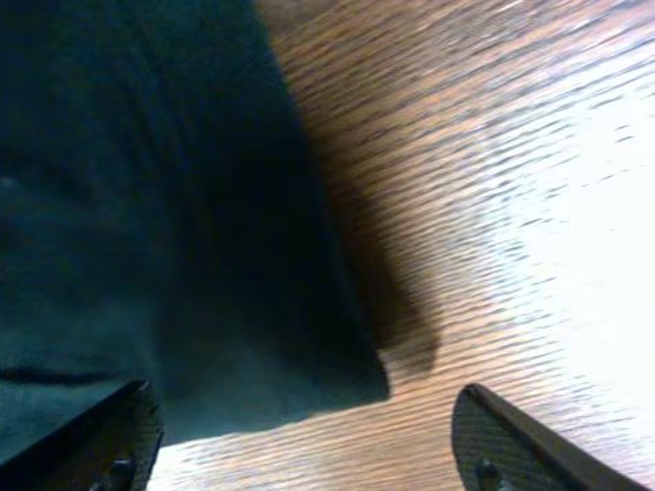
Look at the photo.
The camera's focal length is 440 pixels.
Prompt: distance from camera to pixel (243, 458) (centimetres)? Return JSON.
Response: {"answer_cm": 12.8}

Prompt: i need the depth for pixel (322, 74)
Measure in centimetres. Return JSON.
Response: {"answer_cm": 7.9}

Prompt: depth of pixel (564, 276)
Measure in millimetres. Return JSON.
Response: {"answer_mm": 94}

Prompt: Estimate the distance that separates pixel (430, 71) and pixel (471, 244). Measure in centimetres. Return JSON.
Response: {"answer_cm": 3.5}

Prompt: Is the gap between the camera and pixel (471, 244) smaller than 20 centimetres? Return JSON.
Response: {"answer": true}

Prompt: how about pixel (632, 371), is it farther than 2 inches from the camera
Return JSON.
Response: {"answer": true}

